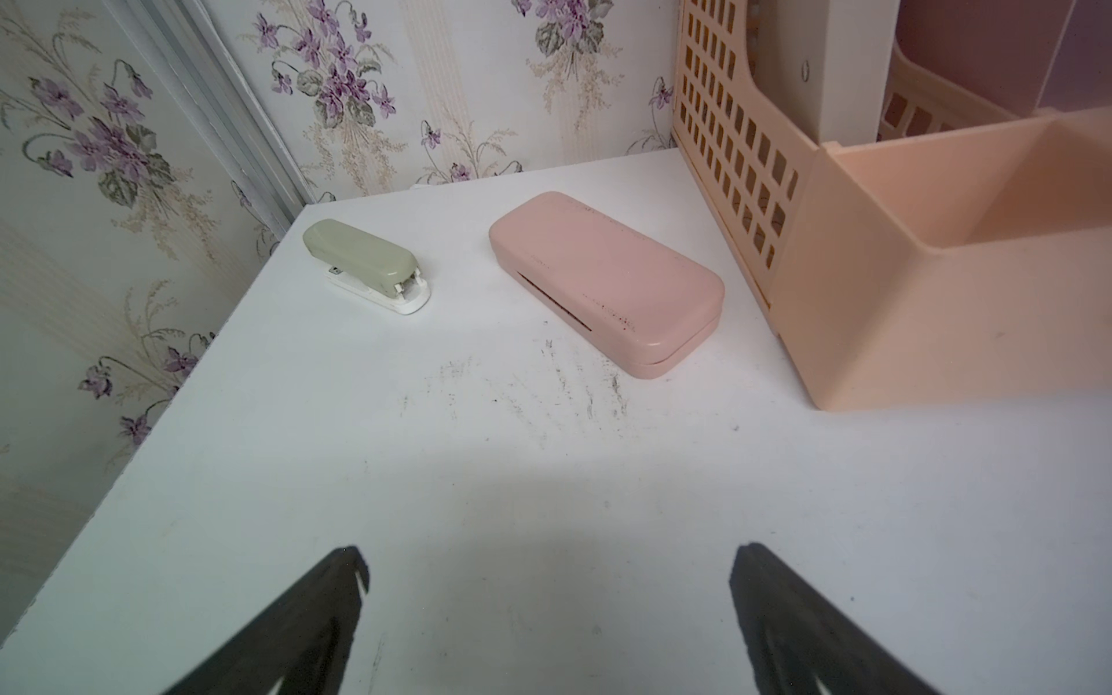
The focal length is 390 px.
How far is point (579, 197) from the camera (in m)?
0.347
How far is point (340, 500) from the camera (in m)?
0.200
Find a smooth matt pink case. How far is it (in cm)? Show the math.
Pixel: (602, 271)
Opposite edges: (566, 322), (640, 233)
Size in the image = √((640 − 566)² + (322 − 233)²) = 116 px
Physical size ≈ 7.2 cm
Depth = focal length × physical size ÷ size in the image = 390 × 7.2 ÷ 116 = 24.2 cm
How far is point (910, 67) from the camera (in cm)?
20.2
